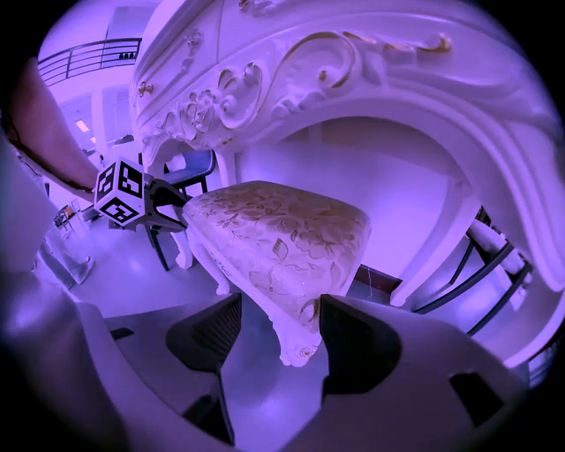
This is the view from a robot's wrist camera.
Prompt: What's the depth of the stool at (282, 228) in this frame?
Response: 6.5 inches.

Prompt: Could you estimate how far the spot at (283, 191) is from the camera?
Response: 10.3 inches.

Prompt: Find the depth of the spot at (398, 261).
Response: 17.1 inches.

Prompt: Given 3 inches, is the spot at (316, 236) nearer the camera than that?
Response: No.

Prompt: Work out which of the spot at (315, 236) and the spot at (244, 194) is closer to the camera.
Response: The spot at (315, 236).

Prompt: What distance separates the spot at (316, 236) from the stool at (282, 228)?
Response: 1.6 inches.

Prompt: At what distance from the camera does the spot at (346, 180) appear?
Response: 16.6 inches.

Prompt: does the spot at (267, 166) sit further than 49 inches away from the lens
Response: No.

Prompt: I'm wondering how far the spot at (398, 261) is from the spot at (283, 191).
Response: 21.5 inches.

